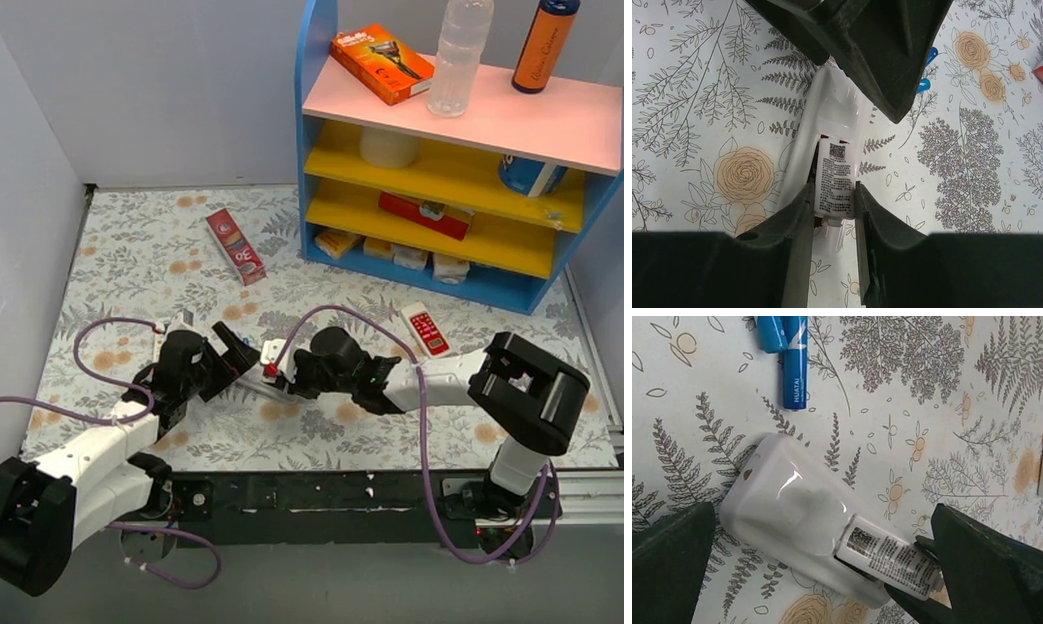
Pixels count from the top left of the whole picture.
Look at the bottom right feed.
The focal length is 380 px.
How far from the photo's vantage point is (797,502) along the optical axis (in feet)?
0.539

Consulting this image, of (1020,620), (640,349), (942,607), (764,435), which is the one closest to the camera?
(1020,620)

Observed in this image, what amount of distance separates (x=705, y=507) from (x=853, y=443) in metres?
0.093

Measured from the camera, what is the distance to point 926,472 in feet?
0.873

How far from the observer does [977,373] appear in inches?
11.25

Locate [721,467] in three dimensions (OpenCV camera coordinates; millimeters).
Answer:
(-49, -1, 158)

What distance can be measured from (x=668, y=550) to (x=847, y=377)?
0.125 m

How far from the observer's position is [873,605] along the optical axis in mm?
224

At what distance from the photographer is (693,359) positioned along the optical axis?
14.0cm

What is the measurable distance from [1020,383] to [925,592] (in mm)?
234

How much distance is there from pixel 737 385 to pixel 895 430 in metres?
0.109

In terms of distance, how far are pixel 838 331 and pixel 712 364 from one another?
69 millimetres

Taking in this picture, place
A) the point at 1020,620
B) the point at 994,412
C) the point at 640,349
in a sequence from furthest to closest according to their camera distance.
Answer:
the point at 994,412 > the point at 640,349 > the point at 1020,620

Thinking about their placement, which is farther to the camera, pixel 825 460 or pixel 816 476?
pixel 825 460

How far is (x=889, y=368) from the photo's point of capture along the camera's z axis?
0.217 meters

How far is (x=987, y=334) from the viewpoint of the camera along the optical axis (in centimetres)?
28.4

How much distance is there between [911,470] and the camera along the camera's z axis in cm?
25.3

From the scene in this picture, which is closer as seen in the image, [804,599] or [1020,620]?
[1020,620]

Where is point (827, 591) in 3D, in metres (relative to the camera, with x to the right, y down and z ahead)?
(-0.005, 0.071, 0.221)

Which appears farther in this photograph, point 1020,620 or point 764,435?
point 764,435

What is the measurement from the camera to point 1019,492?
1.295ft

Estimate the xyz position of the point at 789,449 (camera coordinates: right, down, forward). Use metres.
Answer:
(-0.021, -0.009, 0.162)

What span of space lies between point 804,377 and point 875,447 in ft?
0.241
